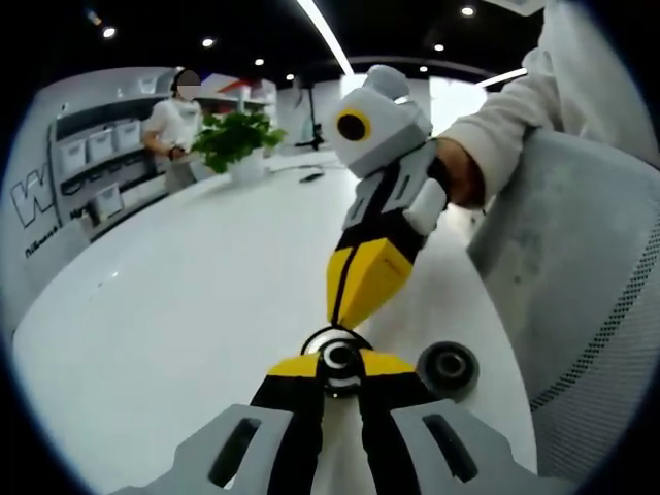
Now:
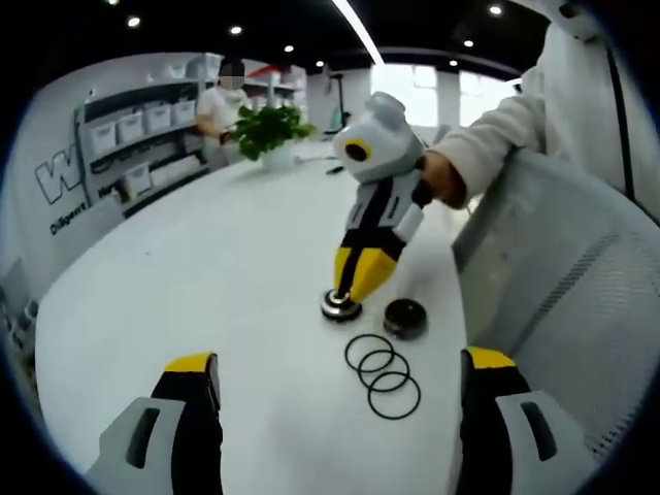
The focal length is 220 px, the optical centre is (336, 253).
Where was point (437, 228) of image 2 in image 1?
[443, 234]
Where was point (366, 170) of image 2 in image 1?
[366, 154]
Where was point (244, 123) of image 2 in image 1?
[209, 132]
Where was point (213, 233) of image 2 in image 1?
[170, 258]
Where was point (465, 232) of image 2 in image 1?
[480, 236]
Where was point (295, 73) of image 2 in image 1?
[265, 88]
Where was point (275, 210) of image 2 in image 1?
[243, 226]
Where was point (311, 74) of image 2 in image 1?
[282, 88]
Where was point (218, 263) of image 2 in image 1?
[171, 298]
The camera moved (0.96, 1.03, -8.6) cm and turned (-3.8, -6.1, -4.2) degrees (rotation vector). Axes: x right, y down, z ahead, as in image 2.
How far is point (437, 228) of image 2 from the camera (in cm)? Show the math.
In image 1: (443, 234)
Lens distortion: too large to triangulate
Depth by eye ≈ 36.5 cm
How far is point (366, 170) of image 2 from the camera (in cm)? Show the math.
In image 1: (366, 154)
Lens distortion: too large to triangulate
Depth by eye ≈ 21.3 cm
